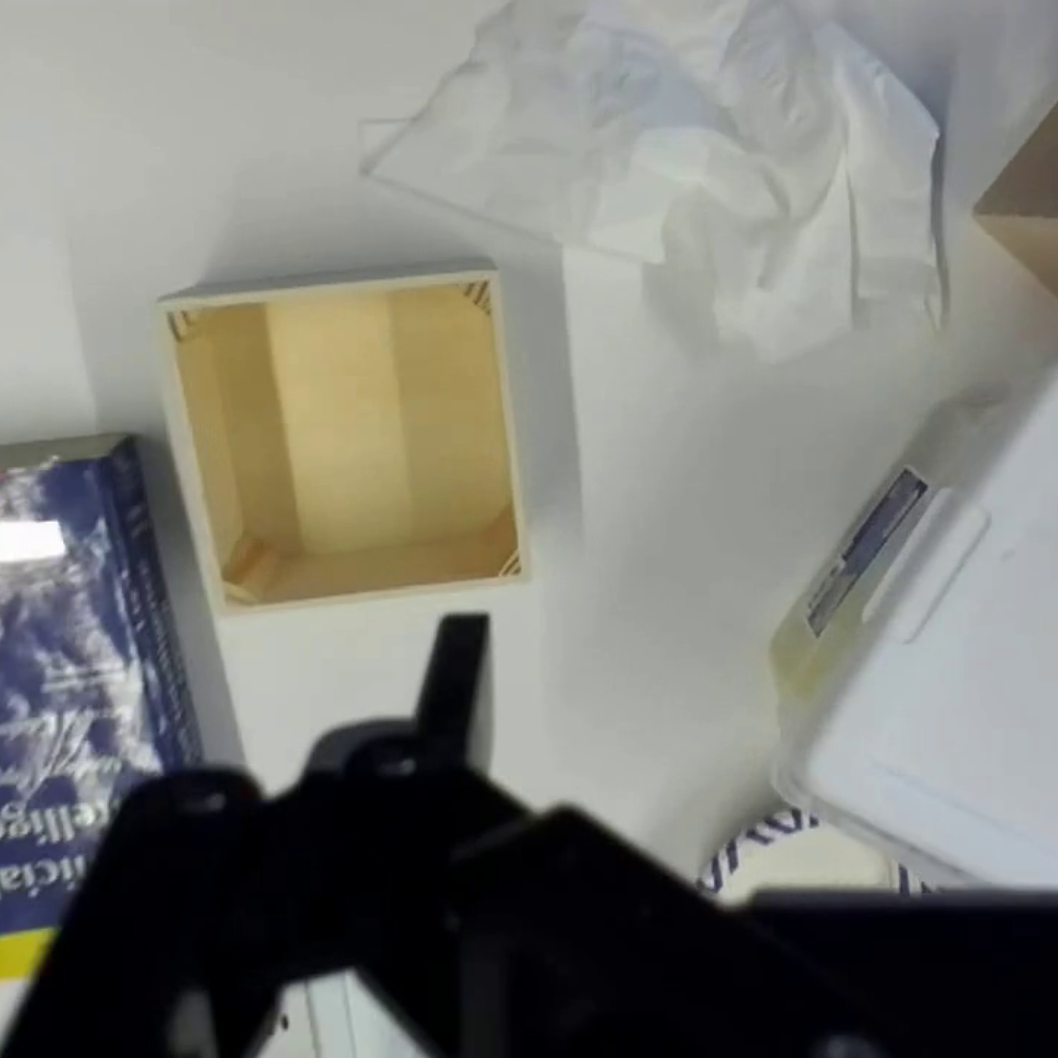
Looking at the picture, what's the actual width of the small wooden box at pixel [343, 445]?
15 cm
